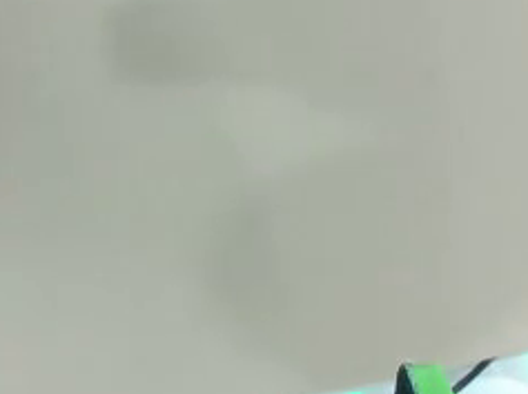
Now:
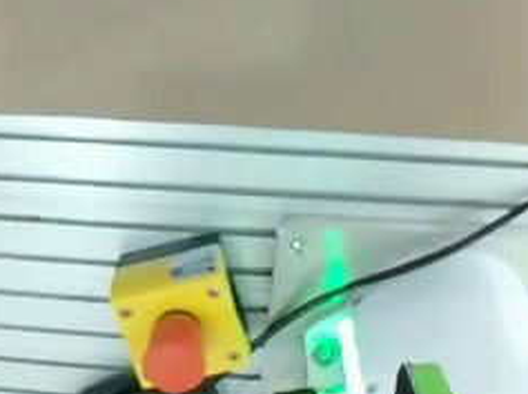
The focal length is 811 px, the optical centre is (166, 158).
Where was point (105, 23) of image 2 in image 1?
[58, 367]
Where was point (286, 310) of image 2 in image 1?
out of view
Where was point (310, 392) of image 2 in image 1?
out of view
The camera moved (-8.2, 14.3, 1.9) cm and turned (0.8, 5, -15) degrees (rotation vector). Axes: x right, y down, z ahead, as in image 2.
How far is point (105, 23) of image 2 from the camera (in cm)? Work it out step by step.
Same point in image 1: (58, 367)
Lens distortion: too large to triangulate
Depth ≈ 35.1 cm
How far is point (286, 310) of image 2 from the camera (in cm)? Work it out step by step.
Same point in image 1: out of view, so can't triangulate
Depth ≈ 54.2 cm
